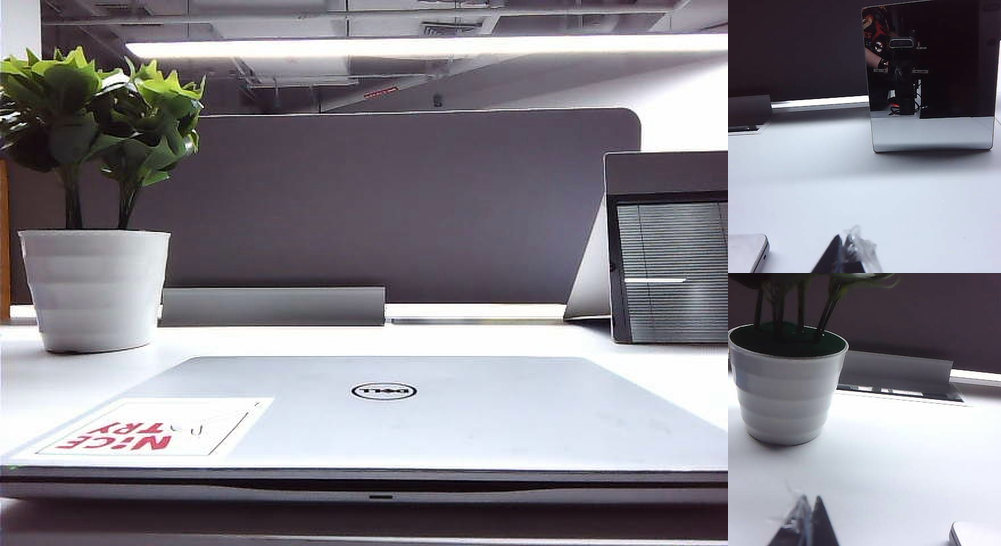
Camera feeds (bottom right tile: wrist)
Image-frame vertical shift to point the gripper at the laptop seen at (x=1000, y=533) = Down.
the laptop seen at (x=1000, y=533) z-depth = 11 inches.
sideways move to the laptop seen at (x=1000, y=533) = Right by 6 inches.
